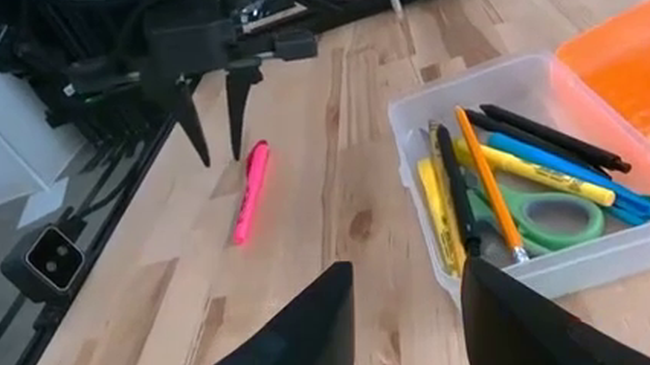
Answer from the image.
> Tell me the sideways offset of the box at (543, 170) relative to the end effector. In centimeters, please. A rough figure will do.
right by 10
> How far off are the gripper fingertips from the scissors at (542, 217) (centimeters)? A rough figure will do.
20
> Tell me the sideways distance I'd have to cover to line up with the highlighter at (249, 193). In centimeters, please. A rough figure will do.
left by 11
> If the end effector travels 44 cm straight along where it's pointed, does it stop short of the highlighter at (249, 193)? (Y/N)
N.
